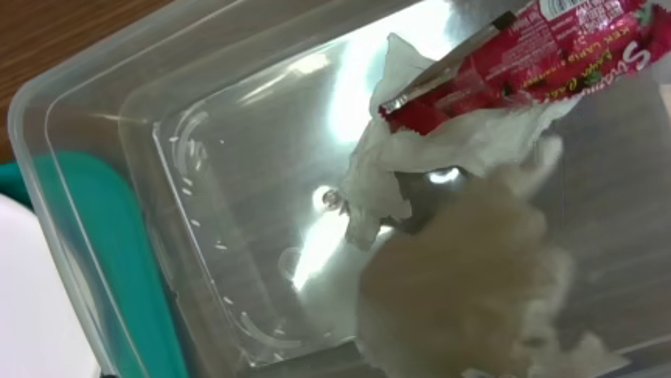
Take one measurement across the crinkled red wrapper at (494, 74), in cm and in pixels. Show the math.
Physical span ≈ 12.8 cm
Edge pixels: (391, 122), (649, 3)
Span in the image = sqrt((649 - 391)^2 + (122 - 3)^2) = 284 px
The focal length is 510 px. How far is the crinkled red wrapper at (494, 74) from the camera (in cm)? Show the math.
Distance = focal length * physical span / span in the image = 510 * 12.8 / 284 = 23.0 cm
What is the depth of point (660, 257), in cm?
25.9
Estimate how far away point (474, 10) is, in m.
0.256
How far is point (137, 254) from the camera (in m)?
0.301
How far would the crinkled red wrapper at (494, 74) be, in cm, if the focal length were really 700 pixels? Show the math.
Distance = focal length * physical span / span in the image = 700 * 12.8 / 284 = 31.5 cm
